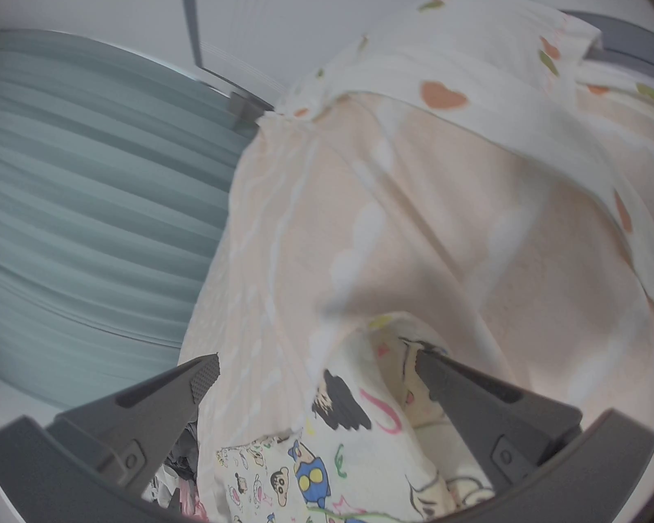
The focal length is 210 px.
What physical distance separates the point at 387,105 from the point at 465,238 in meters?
0.077

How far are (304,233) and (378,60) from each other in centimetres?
12.5

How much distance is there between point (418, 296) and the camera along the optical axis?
9.5cm

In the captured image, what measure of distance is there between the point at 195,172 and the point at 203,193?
0.138 metres

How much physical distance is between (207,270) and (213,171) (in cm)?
63.7

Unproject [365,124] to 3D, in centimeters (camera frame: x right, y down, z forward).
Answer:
(2.2, -7.5, 10.2)

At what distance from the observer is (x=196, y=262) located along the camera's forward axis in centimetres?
120.9

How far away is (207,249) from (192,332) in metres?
0.539

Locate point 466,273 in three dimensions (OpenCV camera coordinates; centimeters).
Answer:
(6.3, 0.6, 8.6)

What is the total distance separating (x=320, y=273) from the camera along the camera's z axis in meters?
0.128

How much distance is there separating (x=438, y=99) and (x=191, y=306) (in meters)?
1.638

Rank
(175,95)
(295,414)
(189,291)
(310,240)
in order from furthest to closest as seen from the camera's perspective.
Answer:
(189,291), (175,95), (295,414), (310,240)

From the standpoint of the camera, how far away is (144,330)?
3.878ft

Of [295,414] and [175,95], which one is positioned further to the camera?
[175,95]

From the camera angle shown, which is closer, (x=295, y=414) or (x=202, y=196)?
(x=295, y=414)

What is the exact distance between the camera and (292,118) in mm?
240

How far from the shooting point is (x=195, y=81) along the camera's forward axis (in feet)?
2.649

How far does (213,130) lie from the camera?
39.83 inches

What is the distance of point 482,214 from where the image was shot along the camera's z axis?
3.19 inches

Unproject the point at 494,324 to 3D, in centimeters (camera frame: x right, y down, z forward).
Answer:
(7.6, 2.9, 7.9)

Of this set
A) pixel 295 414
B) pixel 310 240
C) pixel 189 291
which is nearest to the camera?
pixel 310 240

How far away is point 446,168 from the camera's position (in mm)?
85

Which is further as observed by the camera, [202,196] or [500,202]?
[202,196]
